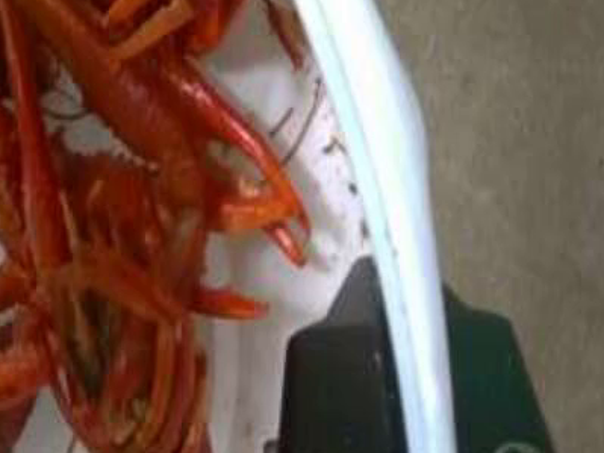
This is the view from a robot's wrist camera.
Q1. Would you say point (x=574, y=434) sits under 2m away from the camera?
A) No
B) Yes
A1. B

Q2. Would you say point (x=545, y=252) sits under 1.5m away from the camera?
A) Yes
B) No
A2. A

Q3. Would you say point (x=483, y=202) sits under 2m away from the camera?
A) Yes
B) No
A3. A

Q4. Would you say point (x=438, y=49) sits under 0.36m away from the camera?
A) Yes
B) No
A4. B

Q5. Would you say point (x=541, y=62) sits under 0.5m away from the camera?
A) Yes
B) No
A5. B

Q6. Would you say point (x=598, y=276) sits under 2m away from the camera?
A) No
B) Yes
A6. B

